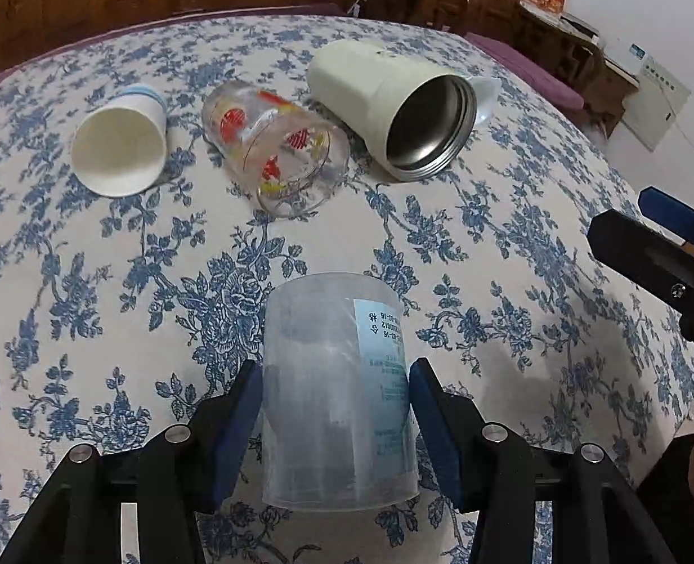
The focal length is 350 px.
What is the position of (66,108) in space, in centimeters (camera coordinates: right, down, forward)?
(-32.4, -20.2, 26.3)

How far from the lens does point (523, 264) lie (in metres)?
0.23

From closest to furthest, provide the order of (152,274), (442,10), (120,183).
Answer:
(152,274) → (120,183) → (442,10)

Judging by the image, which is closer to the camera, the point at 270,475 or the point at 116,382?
the point at 270,475

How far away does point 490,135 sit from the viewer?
0.34 m

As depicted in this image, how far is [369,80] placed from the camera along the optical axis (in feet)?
0.70

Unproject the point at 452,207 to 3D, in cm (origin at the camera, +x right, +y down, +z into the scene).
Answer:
(8.1, -5.7, 25.3)

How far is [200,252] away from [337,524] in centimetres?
16.4

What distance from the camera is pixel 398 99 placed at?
0.19 meters

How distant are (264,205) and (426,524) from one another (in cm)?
20.7

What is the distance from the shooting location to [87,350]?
0.474ft

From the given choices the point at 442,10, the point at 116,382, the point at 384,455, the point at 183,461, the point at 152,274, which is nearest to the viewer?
the point at 183,461

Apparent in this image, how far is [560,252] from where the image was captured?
0.25 meters

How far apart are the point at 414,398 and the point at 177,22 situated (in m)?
1.20

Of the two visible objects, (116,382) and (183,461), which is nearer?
(183,461)

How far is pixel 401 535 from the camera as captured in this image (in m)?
0.13

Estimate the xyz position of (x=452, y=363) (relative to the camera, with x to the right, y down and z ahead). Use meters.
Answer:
(0.058, 0.045, 0.181)

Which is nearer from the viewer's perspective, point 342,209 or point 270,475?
point 270,475

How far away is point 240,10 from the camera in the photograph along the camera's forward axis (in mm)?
852

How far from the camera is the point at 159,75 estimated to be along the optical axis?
31.4 centimetres

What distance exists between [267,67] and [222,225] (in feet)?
0.86

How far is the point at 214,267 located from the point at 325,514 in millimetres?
143

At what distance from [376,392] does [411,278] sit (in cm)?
11.3
